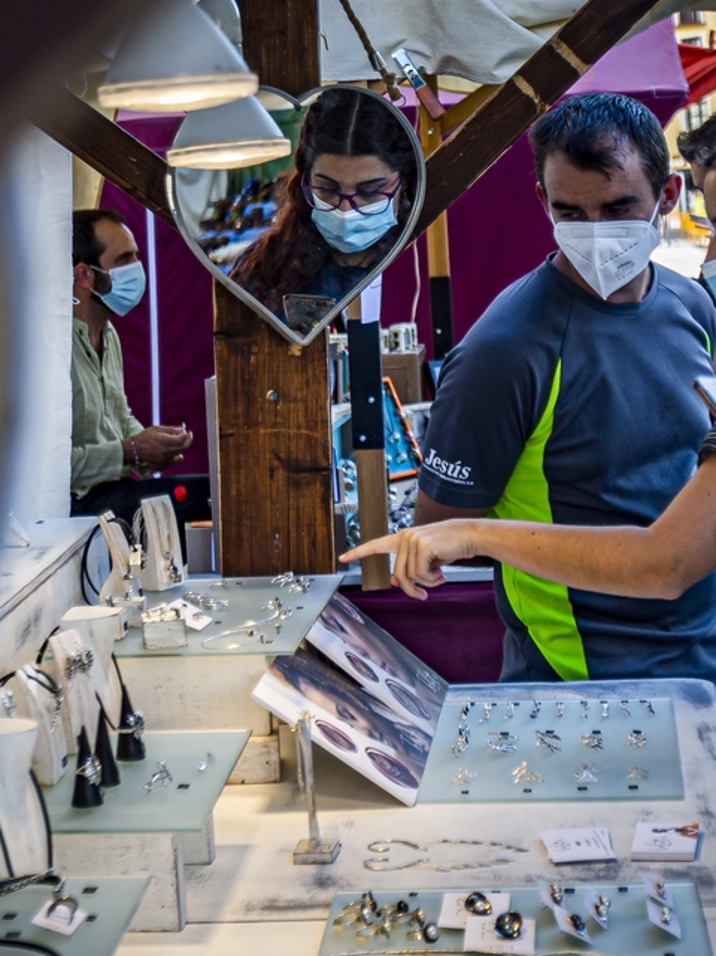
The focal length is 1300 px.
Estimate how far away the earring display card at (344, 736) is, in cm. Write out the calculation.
Endpoints: (266, 669), (422, 773)
True span ≈ 28.2 cm
Span in pixels = √((422 − 266)² + (773 − 669)²) = 187 px
Depth = focal length × true span / span in pixels = 1300 × 28.2 / 187 = 196.0 cm
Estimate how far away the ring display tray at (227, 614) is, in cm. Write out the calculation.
Endpoints: (115, 651), (337, 578)
True span ≈ 37.7 cm
Span in pixels = √((337 − 115)² + (651 − 578)²) = 234 px
Depth = focal length × true span / span in pixels = 1300 × 37.7 / 234 = 209.4 cm
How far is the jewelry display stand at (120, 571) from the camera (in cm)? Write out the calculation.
Endpoints: (105, 512), (133, 626)
True span ≈ 18.7 cm
Span in pixels = √((133 − 105)² + (626 − 512)²) = 117 px
Depth = focal length × true span / span in pixels = 1300 × 18.7 / 117 = 207.8 cm
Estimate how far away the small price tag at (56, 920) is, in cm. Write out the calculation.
Endpoints: (39, 909), (81, 923)
True span ≈ 3.9 cm
Span in pixels = √((81 − 39)² + (923 − 909)²) = 44 px
Depth = focal length × true span / span in pixels = 1300 × 3.9 / 44 = 115.2 cm
